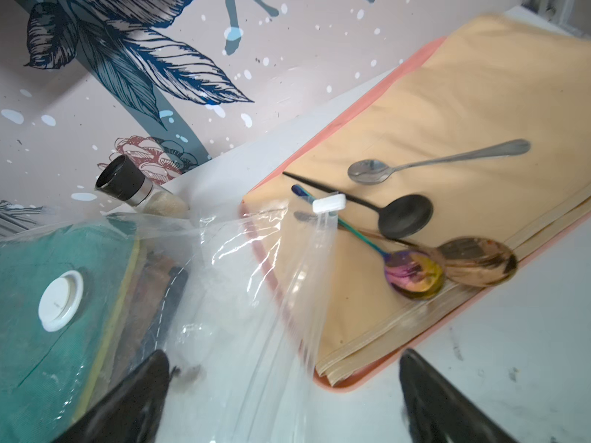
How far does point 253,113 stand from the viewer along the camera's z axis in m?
0.48

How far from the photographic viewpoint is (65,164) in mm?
538

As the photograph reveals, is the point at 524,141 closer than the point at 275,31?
Yes

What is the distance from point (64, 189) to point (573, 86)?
0.91 metres

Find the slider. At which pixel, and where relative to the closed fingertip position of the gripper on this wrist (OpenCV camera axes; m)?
(328, 202), offset (0.036, -0.067, 0.143)

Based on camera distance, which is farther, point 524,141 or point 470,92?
point 470,92

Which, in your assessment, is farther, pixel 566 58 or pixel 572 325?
pixel 566 58

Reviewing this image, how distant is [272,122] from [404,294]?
39.5 centimetres

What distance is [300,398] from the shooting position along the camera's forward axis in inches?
8.51

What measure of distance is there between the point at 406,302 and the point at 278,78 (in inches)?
15.61

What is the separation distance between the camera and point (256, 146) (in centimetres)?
45.7

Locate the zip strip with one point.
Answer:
[310, 288]

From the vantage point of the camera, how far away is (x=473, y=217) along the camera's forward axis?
22.8 centimetres

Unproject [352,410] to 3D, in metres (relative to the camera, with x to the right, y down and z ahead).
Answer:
(0.044, 0.140, 0.201)

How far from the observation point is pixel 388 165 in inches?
11.67

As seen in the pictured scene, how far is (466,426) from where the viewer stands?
6.7 cm

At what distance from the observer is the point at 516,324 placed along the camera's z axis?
18.9 centimetres

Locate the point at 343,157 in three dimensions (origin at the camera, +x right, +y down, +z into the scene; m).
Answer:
(0.062, -0.080, 0.334)

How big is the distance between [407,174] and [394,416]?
21.1cm
